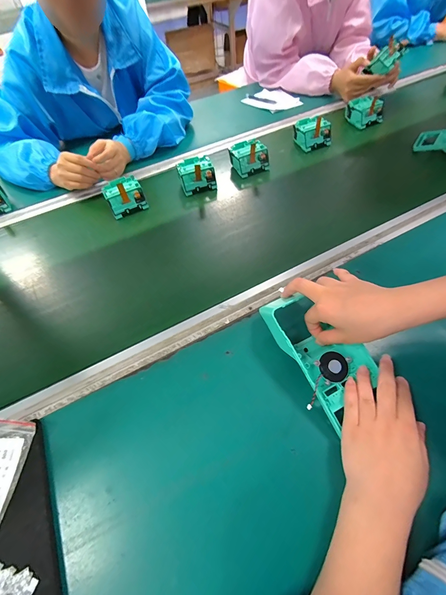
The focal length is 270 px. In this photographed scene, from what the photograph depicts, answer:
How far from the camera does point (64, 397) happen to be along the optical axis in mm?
361

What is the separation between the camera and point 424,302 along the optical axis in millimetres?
260

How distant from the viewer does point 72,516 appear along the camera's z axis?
28.4cm

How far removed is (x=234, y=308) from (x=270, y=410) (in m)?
0.154

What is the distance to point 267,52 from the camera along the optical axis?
852 mm

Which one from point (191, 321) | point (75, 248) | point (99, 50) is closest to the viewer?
point (191, 321)

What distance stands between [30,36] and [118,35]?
18.5 cm

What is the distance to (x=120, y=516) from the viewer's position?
280 millimetres

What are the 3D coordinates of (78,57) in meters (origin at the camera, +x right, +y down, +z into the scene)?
(-0.340, -0.565, 0.644)

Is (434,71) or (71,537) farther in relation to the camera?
(434,71)

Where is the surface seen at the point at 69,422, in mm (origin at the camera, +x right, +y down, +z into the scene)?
(-188, 153, 335)

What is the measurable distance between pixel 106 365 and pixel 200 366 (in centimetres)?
13.2

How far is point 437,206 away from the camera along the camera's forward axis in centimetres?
48.7

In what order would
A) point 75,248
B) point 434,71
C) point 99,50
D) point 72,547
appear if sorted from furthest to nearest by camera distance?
point 434,71 → point 99,50 → point 75,248 → point 72,547

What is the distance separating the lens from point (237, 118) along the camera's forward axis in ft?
2.787

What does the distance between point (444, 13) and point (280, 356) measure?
1510 mm

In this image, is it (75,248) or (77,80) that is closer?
(75,248)

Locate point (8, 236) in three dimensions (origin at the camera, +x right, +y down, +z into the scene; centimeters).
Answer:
(-47.5, -13.5, 60.6)

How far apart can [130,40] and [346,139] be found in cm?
61.8

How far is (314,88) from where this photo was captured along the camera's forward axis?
80.1 cm

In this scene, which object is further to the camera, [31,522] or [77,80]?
[77,80]

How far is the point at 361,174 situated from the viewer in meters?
0.654

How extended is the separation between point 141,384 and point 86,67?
770 mm
